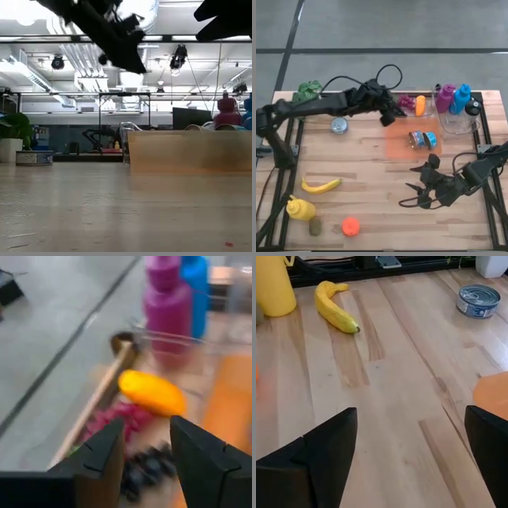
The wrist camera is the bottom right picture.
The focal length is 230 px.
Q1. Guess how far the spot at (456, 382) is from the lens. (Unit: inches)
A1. 13.9 in

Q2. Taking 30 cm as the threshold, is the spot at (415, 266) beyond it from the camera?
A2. yep

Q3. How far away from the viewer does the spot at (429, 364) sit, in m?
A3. 0.377 m

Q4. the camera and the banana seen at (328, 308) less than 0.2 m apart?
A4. nope

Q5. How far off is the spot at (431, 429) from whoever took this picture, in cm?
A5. 30.0 cm

